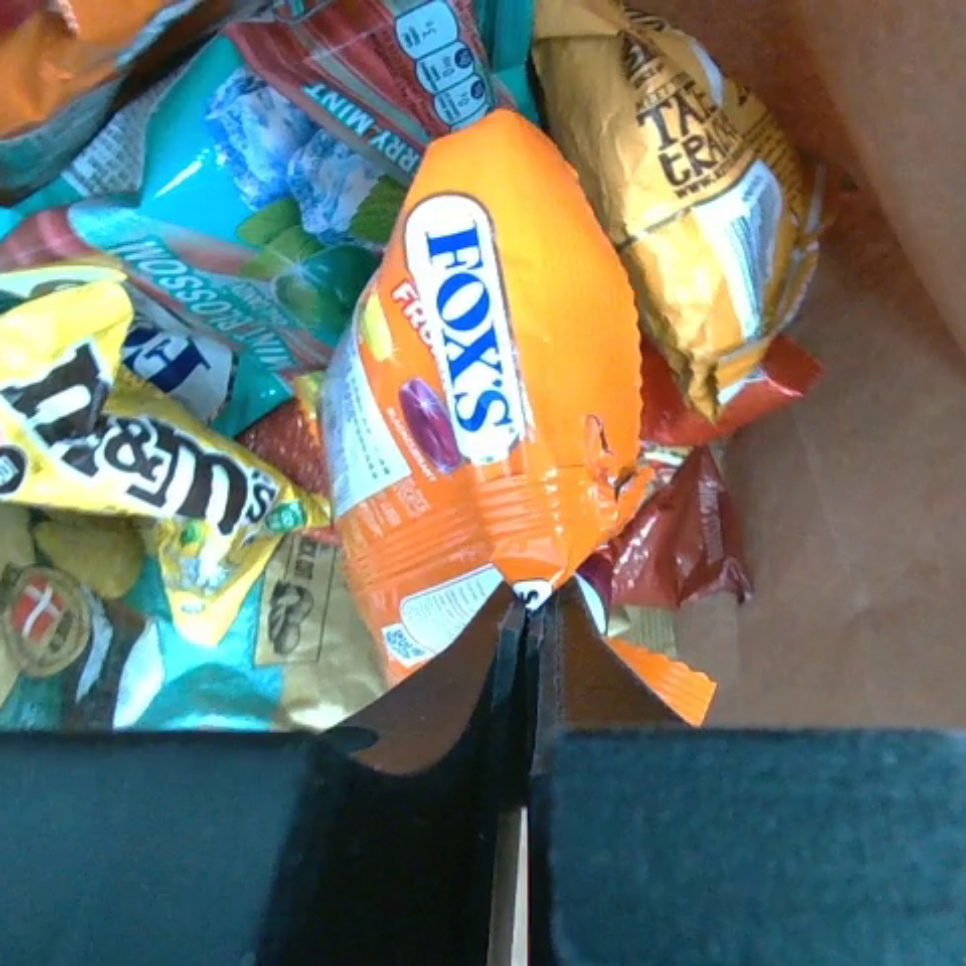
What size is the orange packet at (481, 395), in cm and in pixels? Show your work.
Physical span ≈ 7.3 cm
Edges: (442, 140), (511, 583)
Apparent span = √((511 − 442)² + (583 − 140)²) = 448 px
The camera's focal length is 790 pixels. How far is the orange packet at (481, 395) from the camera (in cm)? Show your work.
Depth = focal length × physical span ÷ apparent span = 790 × 7.3 ÷ 448 = 12.9 cm
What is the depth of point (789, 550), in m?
0.267
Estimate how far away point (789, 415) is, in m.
0.277
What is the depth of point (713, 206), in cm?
17.5
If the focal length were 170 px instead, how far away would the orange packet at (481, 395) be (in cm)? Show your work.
Depth = focal length × physical span ÷ apparent span = 170 × 7.3 ÷ 448 = 2.8 cm
